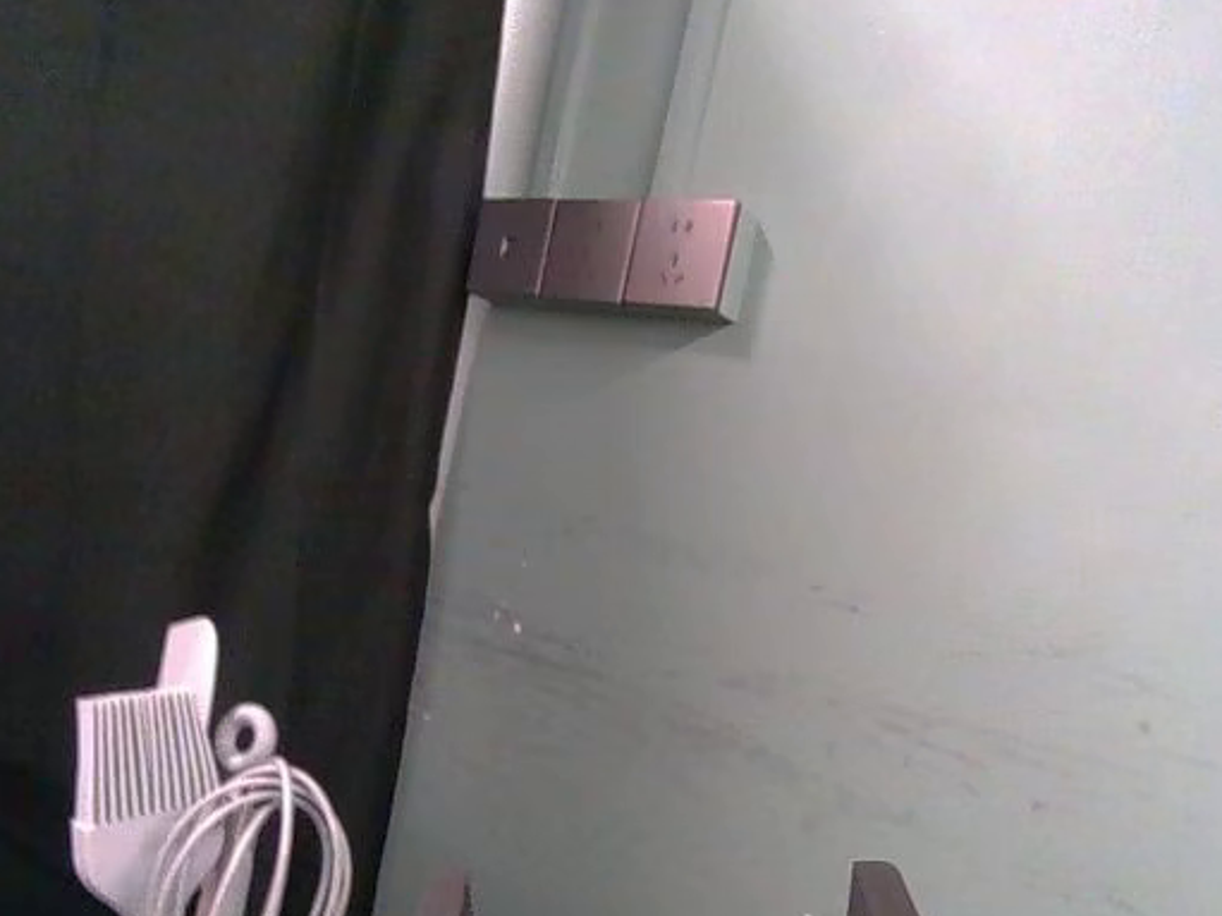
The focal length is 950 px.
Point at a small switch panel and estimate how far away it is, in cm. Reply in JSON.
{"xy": [599, 254], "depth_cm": 77.0}
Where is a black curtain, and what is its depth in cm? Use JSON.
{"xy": [147, 333], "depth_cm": 73.6}
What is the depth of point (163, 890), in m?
0.232
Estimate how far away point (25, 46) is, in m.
0.639
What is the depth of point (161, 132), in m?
0.705
